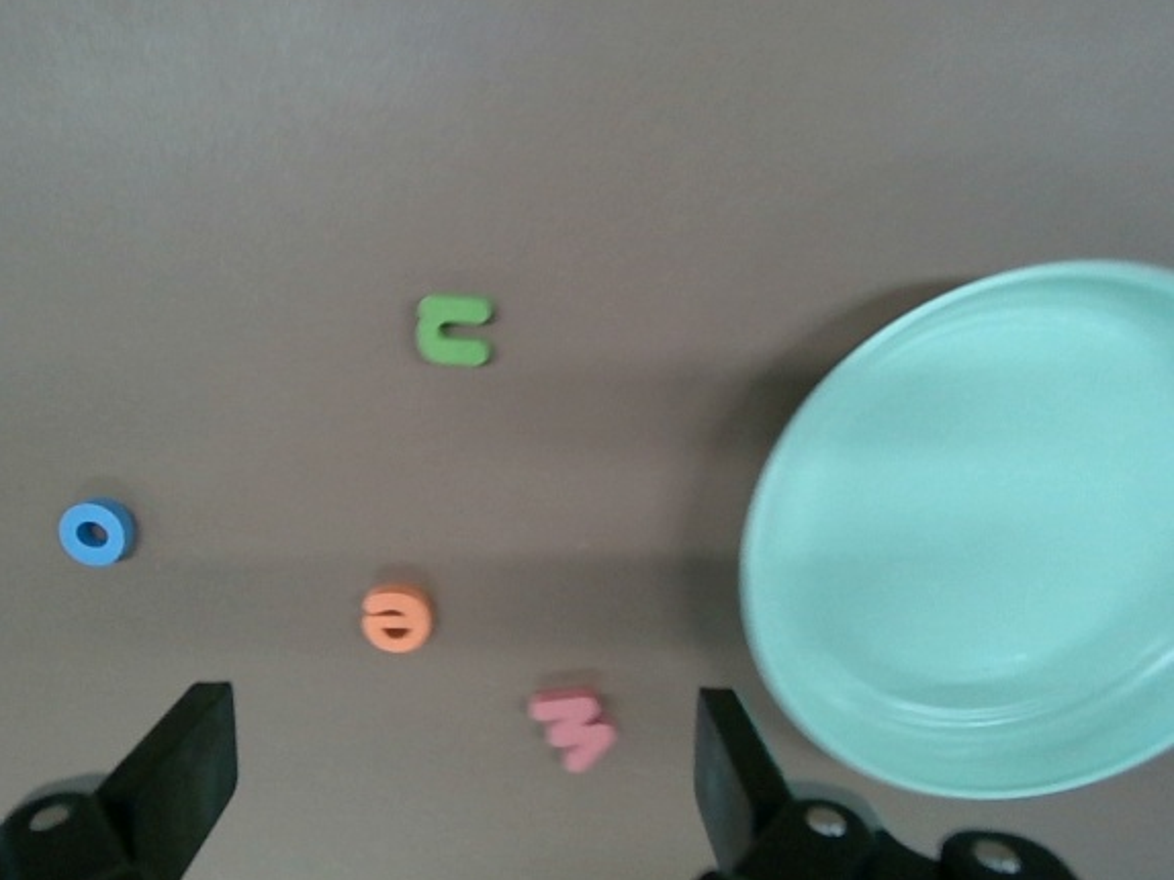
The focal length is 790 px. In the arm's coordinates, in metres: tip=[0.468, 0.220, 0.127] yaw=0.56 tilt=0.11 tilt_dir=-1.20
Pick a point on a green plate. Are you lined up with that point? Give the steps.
Green plate: pixel (970, 539)
Spot straight below the gripper: (498, 497)
Offset right in the picture ≈ 0.176 m
Offset up in the picture ≈ -0.017 m
Picture right, in the arm's axes = (cos(yaw), sin(yaw)) = (cos(0.56), sin(0.56)) = (0.847, 0.531)
Picture up, in the arm's axes = (-sin(yaw), cos(yaw)) = (-0.531, 0.847)
Move = offset right × picture right + offset up × picture up = 0.176 × (0.847, 0.531) + (-0.017) × (-0.531, 0.847) = (0.158, 0.079) m
New position = tip + move = (0.468, 0.220) + (0.158, 0.079) = (0.626, 0.299) m
Length of the move = √(0.158² + 0.079²) = 0.177 m
Lined up (within 0.02 m)? 0.177 ≥ 0.02, so no
